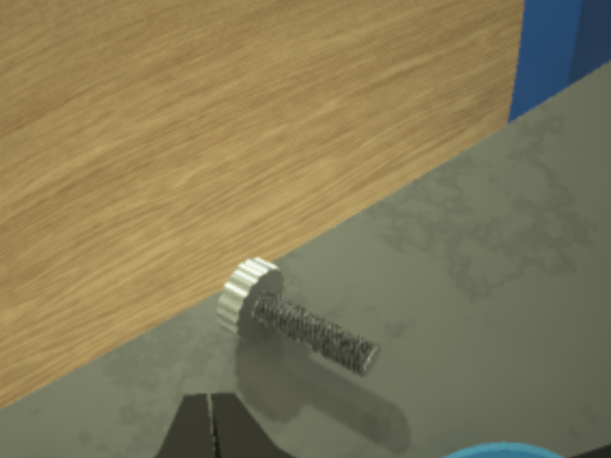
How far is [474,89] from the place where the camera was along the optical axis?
1575 millimetres

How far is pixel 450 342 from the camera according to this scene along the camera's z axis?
0.238 meters

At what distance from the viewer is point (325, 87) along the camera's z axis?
164.1 centimetres

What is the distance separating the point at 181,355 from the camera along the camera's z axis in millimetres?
243

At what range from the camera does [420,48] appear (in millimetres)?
1770

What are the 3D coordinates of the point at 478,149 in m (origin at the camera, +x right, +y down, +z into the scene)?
(0.116, -0.053, 0.328)

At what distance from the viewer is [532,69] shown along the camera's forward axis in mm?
1200

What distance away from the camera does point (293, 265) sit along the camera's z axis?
0.277 m

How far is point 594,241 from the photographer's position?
0.885ft

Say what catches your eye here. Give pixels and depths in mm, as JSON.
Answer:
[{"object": "bolt", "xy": [289, 319], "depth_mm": 224}]

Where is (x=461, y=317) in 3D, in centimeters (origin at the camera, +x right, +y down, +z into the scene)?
(7.9, 4.3, 24.7)
